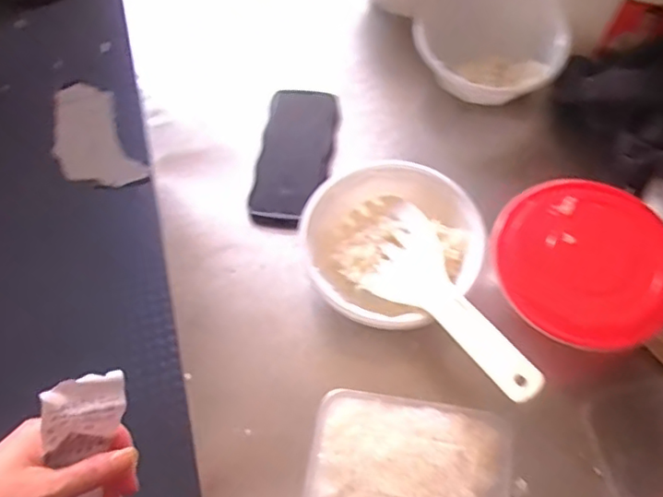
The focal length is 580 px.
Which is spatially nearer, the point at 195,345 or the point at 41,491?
the point at 41,491

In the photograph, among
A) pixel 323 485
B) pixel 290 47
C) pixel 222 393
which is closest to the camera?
pixel 323 485

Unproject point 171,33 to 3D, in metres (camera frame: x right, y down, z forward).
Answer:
(-0.221, -0.296, 0.819)

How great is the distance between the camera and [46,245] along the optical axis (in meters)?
1.74

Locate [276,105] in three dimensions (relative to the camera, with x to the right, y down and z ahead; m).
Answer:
(-0.062, -0.161, 0.663)

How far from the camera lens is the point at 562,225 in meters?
0.52

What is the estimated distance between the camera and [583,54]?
2.082 feet

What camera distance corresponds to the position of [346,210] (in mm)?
575

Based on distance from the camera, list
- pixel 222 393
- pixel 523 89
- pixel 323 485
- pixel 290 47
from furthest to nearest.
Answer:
pixel 290 47
pixel 523 89
pixel 222 393
pixel 323 485

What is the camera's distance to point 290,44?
105.3cm

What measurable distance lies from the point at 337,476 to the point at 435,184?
27.9 cm

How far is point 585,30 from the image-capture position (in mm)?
627

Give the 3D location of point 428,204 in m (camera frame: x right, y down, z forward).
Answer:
(0.094, -0.043, 0.561)

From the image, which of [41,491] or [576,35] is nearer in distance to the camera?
[41,491]

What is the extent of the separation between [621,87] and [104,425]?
0.57m

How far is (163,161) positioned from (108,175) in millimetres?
1064

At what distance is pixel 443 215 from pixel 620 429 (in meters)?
0.25

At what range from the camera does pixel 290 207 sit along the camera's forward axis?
611 mm

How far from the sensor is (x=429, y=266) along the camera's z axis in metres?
0.51

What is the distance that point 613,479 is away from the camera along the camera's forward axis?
0.48m

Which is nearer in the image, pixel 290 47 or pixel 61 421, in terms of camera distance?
pixel 61 421

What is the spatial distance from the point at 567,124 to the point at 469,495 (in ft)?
1.41

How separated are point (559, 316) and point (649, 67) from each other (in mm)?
280
